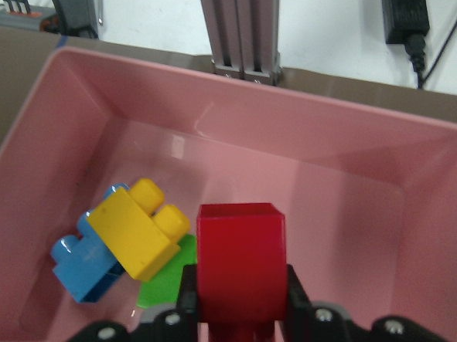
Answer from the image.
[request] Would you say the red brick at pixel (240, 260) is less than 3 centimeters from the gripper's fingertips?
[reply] No
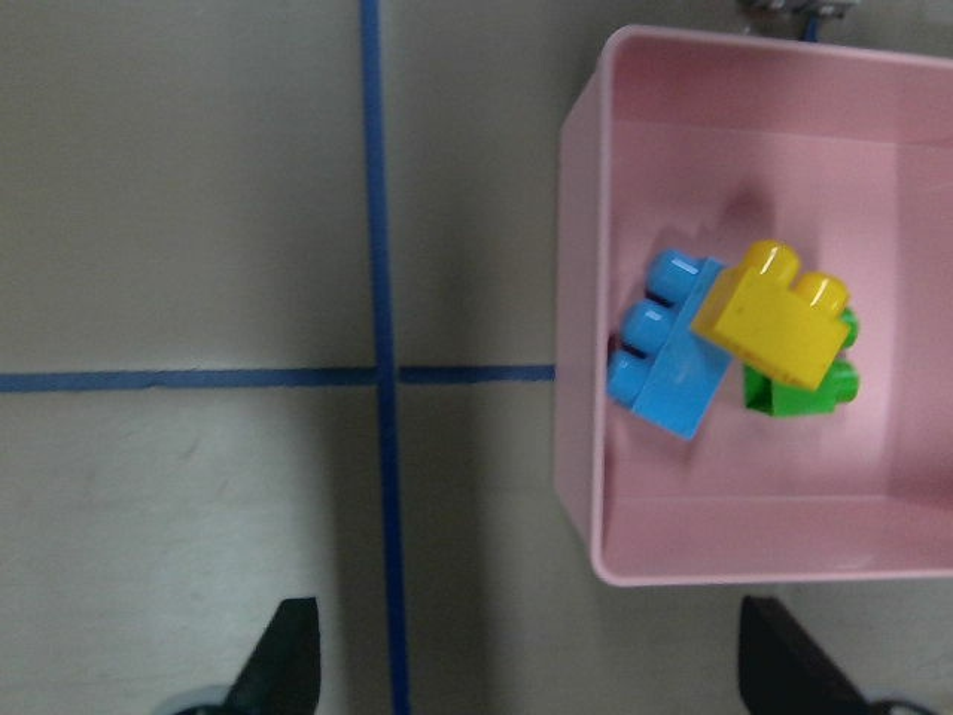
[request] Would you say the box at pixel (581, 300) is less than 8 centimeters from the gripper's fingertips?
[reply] No
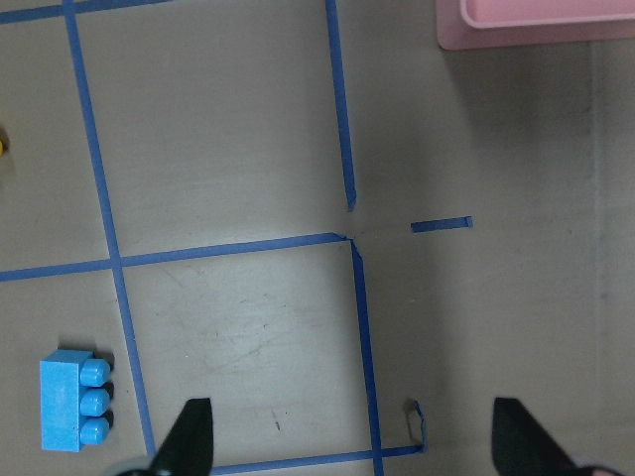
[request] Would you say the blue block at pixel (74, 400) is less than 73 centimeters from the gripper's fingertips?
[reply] Yes
